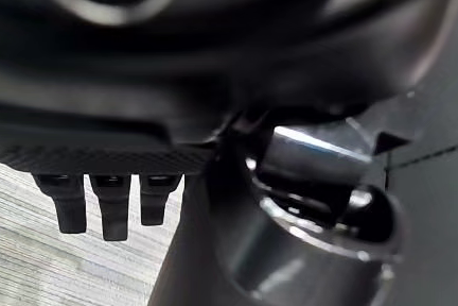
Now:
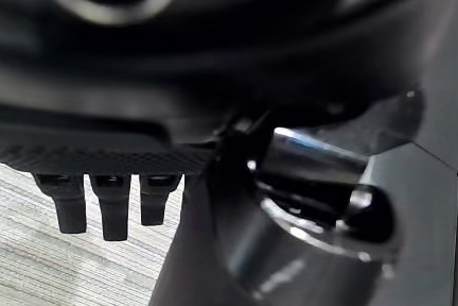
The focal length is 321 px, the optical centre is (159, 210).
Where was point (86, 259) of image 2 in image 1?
[36, 249]
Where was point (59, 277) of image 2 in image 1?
[8, 268]
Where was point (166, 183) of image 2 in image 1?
on the gripper
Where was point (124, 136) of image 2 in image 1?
on the gripper
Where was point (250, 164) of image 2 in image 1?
on the gripper
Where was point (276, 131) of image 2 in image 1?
on the gripper
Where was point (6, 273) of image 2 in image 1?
out of view
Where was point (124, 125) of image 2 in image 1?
on the gripper
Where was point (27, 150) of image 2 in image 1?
on the gripper
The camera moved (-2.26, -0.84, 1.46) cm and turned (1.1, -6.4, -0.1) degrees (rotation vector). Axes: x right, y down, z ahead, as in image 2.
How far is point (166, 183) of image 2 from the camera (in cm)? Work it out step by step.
Same point in image 1: it moves with the camera, so can't triangulate
Estimated depth ≈ 15.8 cm
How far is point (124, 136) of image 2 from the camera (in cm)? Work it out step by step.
Same point in image 1: it moves with the camera, so can't triangulate
Estimated depth ≈ 6.3 cm
